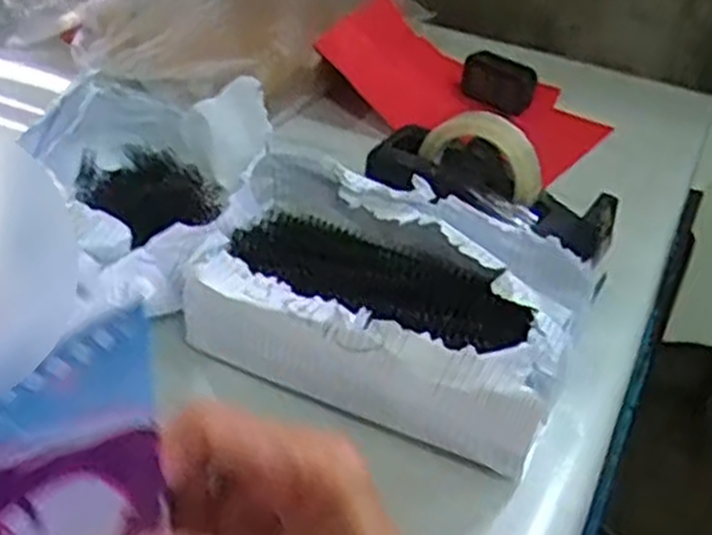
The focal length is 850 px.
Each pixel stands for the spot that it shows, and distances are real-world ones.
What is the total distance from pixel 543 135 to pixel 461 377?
69.5cm

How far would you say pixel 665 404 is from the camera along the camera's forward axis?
139.2cm

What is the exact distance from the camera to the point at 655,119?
1130mm

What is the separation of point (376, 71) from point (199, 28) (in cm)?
20.7

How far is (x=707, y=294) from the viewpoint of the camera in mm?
1282

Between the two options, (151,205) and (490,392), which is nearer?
(490,392)

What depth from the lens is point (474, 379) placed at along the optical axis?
47.9 centimetres

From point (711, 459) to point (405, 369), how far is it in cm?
112.1

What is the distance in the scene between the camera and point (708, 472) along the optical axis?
144.2 centimetres

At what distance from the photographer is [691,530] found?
1.478 m

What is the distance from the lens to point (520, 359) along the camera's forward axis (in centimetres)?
51.6

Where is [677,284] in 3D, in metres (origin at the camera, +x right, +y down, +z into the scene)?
(0.475, 0.025, 1.263)

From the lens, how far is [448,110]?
0.985 m

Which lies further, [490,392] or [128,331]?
[490,392]

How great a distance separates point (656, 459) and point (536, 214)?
3.053 feet

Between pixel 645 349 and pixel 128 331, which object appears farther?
pixel 645 349

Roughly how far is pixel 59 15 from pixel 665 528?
4.209 feet

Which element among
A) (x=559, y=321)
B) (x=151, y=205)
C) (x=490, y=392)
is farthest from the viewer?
(x=151, y=205)

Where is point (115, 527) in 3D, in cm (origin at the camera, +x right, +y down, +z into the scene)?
(-6.4, 6.9, 22.5)

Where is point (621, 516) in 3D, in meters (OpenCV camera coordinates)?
(0.471, 0.441, 1.514)

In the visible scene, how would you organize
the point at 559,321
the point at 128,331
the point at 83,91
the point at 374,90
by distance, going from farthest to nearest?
the point at 374,90 → the point at 83,91 → the point at 559,321 → the point at 128,331

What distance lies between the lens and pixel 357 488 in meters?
0.261

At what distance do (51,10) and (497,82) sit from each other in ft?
1.981
